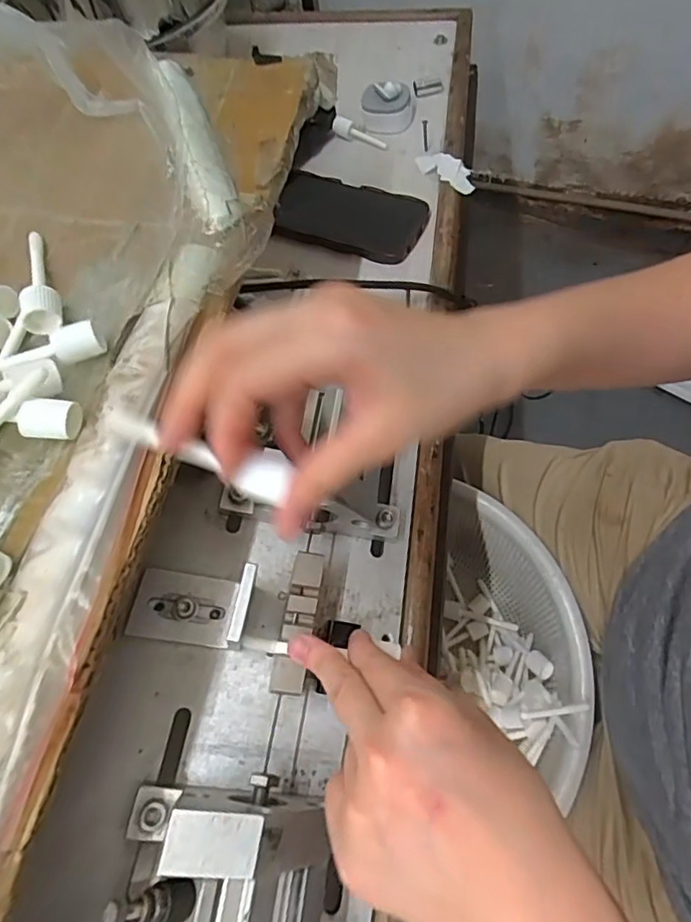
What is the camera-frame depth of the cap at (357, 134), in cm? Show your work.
Opposite edges: (332, 123), (387, 146)
True span across the line of sight ≈ 6.6 cm
Span in pixels = sqrt((387 - 332)^2 + (146 - 123)^2) = 60 px
Focal length ≈ 550 px
Depth = focal length * true span / span in pixels = 550 * 6.6 / 60 = 60.5 cm
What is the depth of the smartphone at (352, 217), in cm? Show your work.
Opposite edges: (278, 200), (423, 234)
True span across the line of sight ≈ 14.4 cm
Span in pixels = sqrt((423 - 278)^2 + (234 - 200)^2) = 149 px
Depth = focal length * true span / span in pixels = 550 * 14.4 / 149 = 53.2 cm
